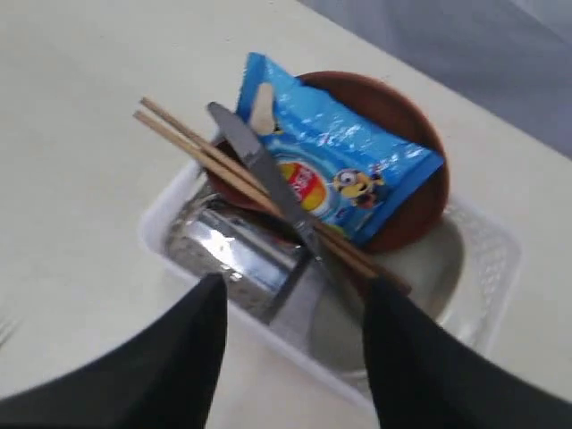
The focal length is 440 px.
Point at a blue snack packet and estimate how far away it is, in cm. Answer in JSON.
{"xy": [350, 172], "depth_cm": 27.5}
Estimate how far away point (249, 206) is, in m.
0.298
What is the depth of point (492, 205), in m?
0.403
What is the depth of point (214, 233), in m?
0.290
